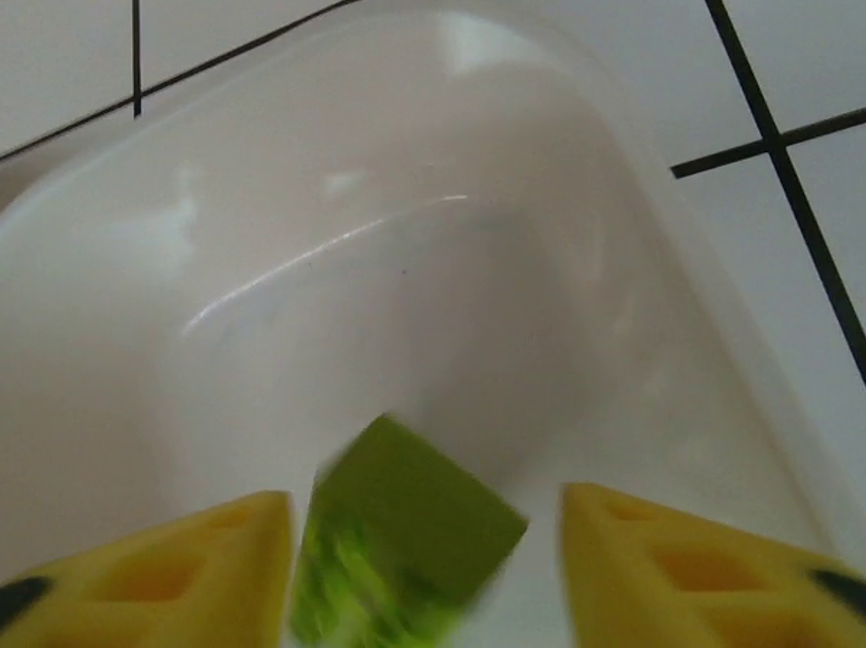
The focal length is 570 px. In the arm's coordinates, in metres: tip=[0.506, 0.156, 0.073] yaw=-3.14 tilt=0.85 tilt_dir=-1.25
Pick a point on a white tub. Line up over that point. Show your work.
White tub: pixel (383, 217)
Going straight down, the gripper lands at: (423, 518)
Offset right in the image ≈ -0.026 m
Offset up in the image ≈ 0.081 m
Image right, in the arm's axes = (cos(yaw), sin(yaw)) = (cos(-3.14), sin(-3.14)) = (-1.000, -0.002)
Image up, in the arm's axes = (-sin(yaw), cos(yaw)) = (0.002, -1.000)
Move = offset right * image right + offset up * image up = -0.026 * (-1.000, -0.002) + 0.081 * (0.002, -1.000) = (0.026, -0.081) m
Target = tip + move = (0.506, 0.156) + (0.026, -0.081) = (0.532, 0.075) m
Length of the move = sqrt(0.026^2 + (-0.081)^2) = 0.085 m
Lined up already (within 0.02 m)? 0.085 >= 0.02, so no
